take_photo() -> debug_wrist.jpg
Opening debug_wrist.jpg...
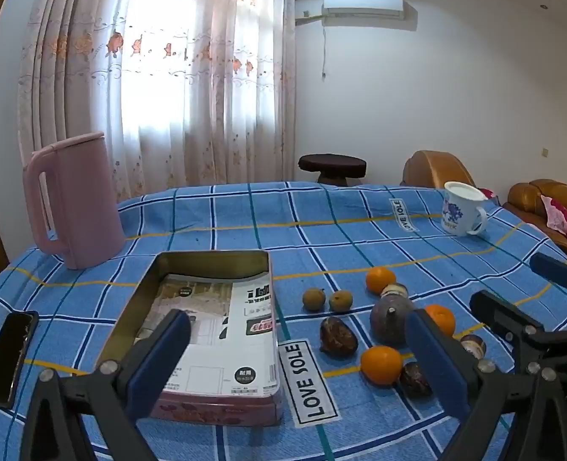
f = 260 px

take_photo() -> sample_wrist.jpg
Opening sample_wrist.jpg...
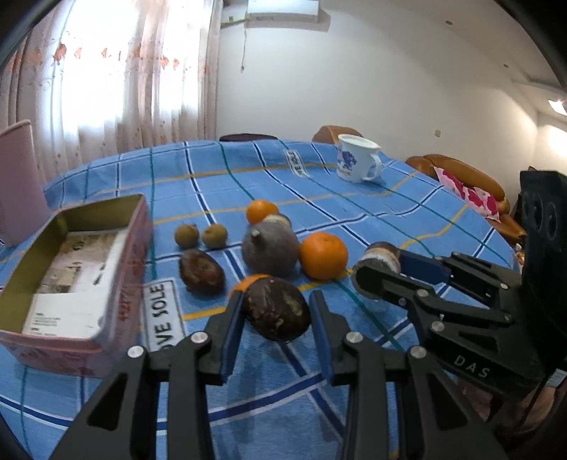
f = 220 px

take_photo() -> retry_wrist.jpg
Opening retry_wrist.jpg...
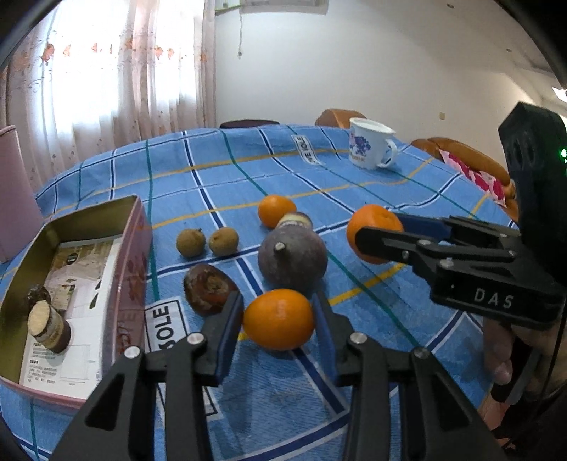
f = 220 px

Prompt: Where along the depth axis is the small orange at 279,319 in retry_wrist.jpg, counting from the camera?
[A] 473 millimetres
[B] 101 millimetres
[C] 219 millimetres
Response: B

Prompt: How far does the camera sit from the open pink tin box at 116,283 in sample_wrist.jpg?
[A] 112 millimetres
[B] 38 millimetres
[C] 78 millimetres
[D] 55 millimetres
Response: A

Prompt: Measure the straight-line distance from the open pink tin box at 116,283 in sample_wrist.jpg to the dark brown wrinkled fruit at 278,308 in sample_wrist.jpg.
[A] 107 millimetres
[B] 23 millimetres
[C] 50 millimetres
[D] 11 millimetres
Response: A

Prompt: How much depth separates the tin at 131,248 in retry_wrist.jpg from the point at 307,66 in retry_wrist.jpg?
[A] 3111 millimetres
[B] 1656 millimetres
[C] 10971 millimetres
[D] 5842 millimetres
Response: B

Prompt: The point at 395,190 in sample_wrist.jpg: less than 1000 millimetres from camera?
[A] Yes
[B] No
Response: A

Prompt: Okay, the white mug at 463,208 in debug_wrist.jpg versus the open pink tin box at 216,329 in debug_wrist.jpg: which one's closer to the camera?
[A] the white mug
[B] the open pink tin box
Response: B

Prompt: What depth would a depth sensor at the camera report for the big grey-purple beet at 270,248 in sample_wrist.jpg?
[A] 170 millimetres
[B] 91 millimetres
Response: A

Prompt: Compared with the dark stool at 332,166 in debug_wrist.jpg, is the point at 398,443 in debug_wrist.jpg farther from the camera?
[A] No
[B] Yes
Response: A

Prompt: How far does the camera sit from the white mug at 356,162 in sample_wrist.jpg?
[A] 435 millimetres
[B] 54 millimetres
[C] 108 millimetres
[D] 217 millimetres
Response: A

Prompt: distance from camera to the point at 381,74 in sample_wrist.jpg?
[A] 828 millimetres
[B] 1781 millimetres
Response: B

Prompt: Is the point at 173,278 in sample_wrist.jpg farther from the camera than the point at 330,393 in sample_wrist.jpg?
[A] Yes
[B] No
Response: A

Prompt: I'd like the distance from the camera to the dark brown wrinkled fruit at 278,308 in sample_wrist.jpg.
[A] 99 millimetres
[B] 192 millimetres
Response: A

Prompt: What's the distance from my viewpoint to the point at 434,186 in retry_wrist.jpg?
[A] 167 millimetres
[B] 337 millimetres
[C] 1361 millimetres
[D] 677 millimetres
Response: B

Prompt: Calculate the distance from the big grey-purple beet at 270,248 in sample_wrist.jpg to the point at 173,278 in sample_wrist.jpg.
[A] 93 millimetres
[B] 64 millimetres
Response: A

